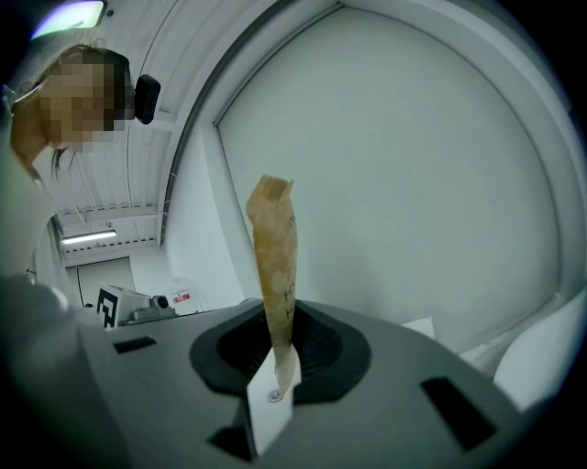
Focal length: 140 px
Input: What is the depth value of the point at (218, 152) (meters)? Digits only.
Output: 0.930
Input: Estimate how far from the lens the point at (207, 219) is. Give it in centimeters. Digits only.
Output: 84.0
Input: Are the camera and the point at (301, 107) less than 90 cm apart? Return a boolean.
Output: True
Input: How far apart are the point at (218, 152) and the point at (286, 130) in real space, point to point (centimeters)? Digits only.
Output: 64.6
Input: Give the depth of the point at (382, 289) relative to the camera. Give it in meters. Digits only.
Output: 0.438
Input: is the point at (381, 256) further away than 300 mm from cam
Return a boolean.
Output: True
